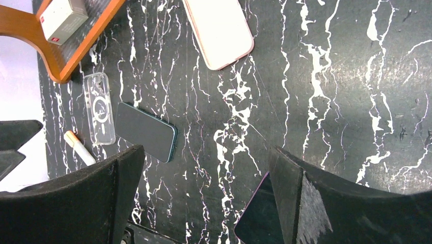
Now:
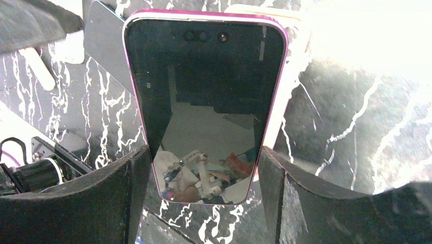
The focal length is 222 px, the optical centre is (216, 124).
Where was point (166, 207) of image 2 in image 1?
[189, 234]
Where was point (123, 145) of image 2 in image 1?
[150, 194]
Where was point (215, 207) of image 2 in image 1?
[223, 222]
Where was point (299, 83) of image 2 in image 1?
[249, 124]
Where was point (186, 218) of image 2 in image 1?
[206, 238]
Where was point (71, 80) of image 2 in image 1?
[107, 157]
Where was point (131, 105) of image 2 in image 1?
[152, 163]
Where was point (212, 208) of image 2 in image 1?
[221, 223]
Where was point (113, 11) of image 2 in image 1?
[133, 106]
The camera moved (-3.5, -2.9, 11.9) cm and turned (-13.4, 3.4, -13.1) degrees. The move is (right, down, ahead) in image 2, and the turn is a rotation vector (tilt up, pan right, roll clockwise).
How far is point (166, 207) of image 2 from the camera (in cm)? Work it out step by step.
Same point in image 1: (189, 234)
Lens distortion: small
Corrected for the turn = (189, 234) rotated by (13.4, -3.4, 13.1) degrees = (161, 167)
Disparity in y = 167 − 207 = -40 px
Pixels from centre = 167 − 124 = 43 px
Depth = (focal length × move down − pixels from centre × move ahead) / disparity = (222 × (-2.9) − 43 × 11.9) / (-40) = (-643.8 − 511.7) / (-40) = -1155.5 / (-40) = 28.9 cm
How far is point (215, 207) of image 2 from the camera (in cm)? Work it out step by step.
Same point in image 1: (223, 222)
Lens distortion: small
Corrected for the turn = (223, 222) rotated by (13.4, -3.4, 13.1) degrees = (195, 163)
Disparity in y = 163 − 207 = -44 px
Pixels from centre = 163 − 124 = 39 px
Depth = (focal length × move down − pixels from centre × move ahead) / disparity = (222 × (-2.9) − 39 × 11.9) / (-44) = (-643.8 − 464.1) / (-44) = -1107.9 / (-44) = 25.2 cm
